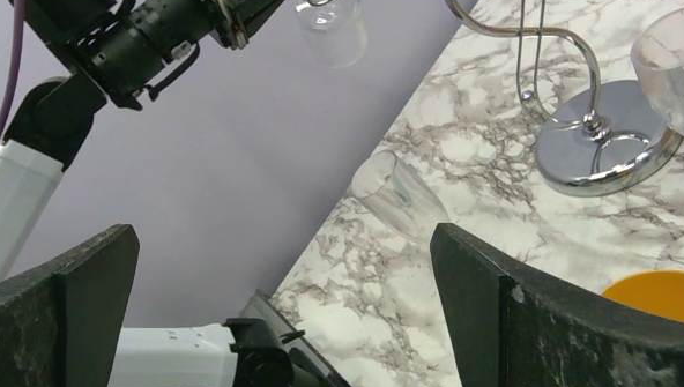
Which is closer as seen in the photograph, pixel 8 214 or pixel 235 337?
pixel 8 214

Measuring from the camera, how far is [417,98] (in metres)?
0.893

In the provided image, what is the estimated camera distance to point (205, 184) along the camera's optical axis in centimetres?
80.5

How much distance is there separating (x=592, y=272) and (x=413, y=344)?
207mm

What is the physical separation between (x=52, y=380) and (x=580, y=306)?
0.327 feet

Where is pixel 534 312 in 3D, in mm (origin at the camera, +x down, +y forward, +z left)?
(20, 89, -33)

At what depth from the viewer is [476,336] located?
11.7cm

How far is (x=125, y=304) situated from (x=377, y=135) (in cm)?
83.1

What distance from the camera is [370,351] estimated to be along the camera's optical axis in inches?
24.63

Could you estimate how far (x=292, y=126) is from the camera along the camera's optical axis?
2.825 feet

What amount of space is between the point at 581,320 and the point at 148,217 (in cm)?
77.1

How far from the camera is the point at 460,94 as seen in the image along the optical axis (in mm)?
812

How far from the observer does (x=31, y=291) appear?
9.0 cm

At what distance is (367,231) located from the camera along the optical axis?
77.0 cm

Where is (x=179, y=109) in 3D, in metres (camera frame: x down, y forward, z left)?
(-0.132, 0.762, 0.254)

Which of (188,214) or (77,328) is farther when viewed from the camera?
(188,214)

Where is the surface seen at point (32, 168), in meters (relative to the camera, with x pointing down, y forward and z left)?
(-0.021, 0.405, 0.263)

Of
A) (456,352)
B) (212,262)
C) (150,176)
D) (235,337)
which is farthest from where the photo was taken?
(212,262)

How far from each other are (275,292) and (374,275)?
227mm

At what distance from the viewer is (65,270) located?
103mm

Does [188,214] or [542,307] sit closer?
[542,307]

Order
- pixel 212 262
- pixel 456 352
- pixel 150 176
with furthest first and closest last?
pixel 212 262
pixel 150 176
pixel 456 352

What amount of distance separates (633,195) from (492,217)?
0.153 meters
